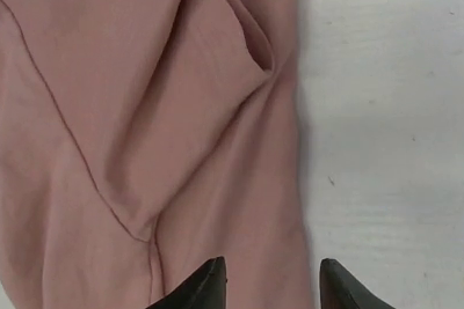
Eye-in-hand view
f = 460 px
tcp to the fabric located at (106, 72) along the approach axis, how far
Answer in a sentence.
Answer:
Along where the gripper points, the separation between its tips and the fabric is 11.6 centimetres.
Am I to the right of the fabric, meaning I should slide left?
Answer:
Yes.
